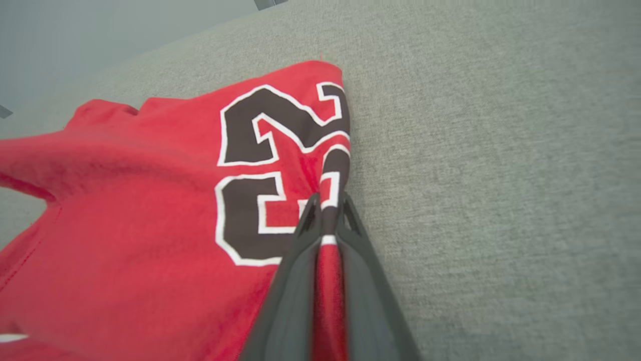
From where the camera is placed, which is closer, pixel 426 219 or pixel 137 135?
pixel 426 219

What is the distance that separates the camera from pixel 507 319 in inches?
3.27

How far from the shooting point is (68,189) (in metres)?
0.141

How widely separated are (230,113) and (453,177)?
0.401 feet

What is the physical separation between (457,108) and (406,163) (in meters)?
0.043

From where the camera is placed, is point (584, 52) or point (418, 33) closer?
point (584, 52)

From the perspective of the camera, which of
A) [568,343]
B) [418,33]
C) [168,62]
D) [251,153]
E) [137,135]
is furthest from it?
[168,62]

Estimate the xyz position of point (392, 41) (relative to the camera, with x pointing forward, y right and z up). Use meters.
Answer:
(0.170, 0.050, 0.096)

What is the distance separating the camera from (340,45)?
0.182 metres

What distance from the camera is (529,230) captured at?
0.306 ft

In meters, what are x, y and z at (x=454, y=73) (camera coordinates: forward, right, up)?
(0.140, 0.077, 0.060)

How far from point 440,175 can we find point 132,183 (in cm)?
15.7

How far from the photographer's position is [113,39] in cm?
60.3

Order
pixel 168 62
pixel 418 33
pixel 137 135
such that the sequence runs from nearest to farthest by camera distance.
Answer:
pixel 137 135 < pixel 418 33 < pixel 168 62

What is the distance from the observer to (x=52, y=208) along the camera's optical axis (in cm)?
14.6

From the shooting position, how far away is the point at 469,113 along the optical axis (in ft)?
0.407

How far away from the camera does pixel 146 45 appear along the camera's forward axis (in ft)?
2.019

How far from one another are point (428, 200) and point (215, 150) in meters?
0.110

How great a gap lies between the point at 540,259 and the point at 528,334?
26 mm

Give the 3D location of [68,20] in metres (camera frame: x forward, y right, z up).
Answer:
(0.558, -0.611, 0.385)

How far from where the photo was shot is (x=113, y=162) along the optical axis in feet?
0.427

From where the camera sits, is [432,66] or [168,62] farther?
[168,62]

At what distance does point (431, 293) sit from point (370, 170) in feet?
0.192
